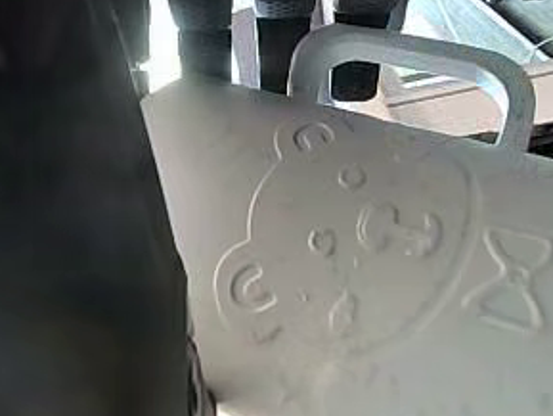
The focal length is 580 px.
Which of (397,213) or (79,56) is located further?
(397,213)

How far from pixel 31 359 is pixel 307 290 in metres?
0.043

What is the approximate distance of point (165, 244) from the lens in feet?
0.219

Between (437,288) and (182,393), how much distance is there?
0.123 ft

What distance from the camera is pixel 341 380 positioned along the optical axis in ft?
0.279

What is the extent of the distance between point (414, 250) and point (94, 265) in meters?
0.049

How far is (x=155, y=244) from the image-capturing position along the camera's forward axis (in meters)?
0.064

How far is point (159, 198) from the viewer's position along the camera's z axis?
65 mm

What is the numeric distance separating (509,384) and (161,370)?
4.5cm

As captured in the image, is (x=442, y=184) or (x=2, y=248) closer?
(x=2, y=248)

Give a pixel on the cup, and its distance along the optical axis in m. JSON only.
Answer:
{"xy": [441, 311], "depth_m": 0.084}

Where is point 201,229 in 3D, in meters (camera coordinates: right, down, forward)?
(-0.013, 0.003, 0.098)

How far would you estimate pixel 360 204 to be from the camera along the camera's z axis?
0.094 metres

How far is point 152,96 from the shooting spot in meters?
0.122

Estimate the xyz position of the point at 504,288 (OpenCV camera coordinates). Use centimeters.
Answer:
(3.1, 1.1, 8.3)

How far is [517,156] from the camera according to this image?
0.094m

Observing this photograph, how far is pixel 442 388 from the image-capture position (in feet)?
0.268
